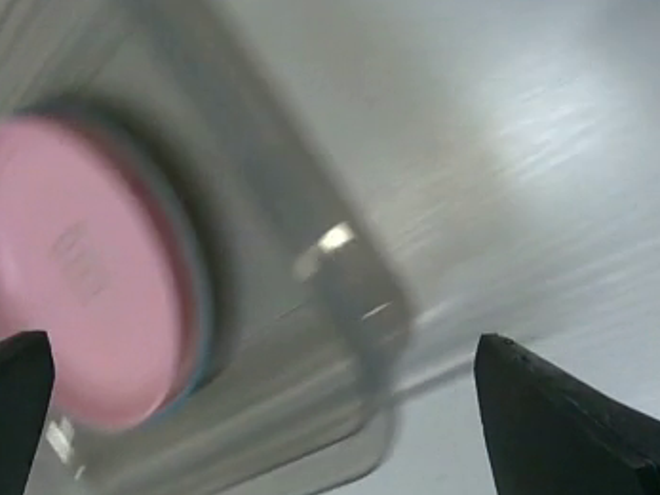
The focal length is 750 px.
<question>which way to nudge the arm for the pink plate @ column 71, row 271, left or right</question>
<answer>Left.</answer>
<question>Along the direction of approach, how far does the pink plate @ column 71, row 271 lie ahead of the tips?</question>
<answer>21.8 cm.</answer>
